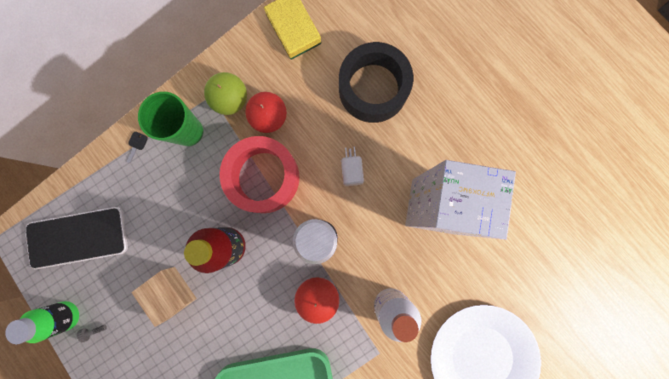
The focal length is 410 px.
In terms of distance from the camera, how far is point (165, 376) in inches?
23.84

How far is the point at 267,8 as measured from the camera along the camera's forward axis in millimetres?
623

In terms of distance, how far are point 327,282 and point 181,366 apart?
0.835 feet

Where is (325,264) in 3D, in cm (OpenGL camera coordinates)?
(-1.3, -11.2, -61.7)

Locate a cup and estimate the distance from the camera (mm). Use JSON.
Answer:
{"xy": [168, 119], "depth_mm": 607}

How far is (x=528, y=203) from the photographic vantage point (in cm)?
62.0

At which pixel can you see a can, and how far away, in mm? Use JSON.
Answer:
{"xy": [315, 241], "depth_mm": 486}

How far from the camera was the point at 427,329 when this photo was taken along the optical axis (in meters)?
0.607

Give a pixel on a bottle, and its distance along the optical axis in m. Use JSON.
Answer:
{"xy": [397, 315], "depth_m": 0.492}

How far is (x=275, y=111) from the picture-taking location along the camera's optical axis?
1.916 ft

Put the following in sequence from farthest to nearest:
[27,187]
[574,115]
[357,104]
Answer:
1. [27,187]
2. [574,115]
3. [357,104]

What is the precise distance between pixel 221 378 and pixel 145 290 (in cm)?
17.1

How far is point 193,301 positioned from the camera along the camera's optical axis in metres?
0.614

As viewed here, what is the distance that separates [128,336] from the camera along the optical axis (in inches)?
24.04

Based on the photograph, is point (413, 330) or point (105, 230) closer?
point (413, 330)

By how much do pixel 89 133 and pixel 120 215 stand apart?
17.31 inches

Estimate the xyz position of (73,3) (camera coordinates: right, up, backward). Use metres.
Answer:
(-0.408, 0.290, -0.637)

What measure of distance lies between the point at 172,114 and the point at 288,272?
0.950 ft

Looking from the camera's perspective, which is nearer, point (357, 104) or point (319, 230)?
point (319, 230)

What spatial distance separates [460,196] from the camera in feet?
1.394
